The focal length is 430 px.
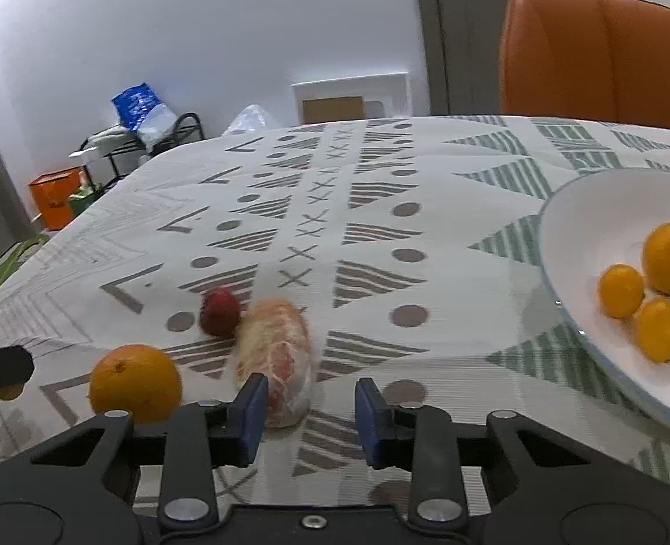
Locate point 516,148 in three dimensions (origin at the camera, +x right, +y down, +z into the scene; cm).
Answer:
(15.8, -10.8, 34.2)

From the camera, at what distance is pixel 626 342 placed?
163 millimetres

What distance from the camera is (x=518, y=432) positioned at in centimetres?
8.0

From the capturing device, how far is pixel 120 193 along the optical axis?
42.7cm

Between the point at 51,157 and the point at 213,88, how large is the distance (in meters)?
1.192

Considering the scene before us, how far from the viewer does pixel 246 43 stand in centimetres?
154.0

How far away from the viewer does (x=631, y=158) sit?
304 mm

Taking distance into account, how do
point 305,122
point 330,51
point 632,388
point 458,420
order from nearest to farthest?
point 632,388, point 458,420, point 330,51, point 305,122

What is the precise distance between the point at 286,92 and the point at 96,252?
1509 mm

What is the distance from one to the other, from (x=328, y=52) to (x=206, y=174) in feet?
4.392

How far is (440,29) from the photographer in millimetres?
1366

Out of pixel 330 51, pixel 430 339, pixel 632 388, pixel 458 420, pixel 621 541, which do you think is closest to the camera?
pixel 621 541

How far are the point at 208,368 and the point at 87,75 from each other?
2.163 metres

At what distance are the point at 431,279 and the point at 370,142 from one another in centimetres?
21.8

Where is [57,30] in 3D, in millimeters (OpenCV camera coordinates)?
(-1366, -1228, 1566)

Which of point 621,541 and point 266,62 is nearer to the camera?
point 621,541

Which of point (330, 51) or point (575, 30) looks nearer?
point (575, 30)

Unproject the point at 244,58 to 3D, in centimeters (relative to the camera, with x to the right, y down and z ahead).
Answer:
(-36.0, -87.7, 158.3)

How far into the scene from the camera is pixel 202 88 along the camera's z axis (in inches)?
66.61

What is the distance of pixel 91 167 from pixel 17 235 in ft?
2.973

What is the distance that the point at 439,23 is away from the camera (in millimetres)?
1354

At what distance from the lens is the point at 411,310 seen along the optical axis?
0.691 feet
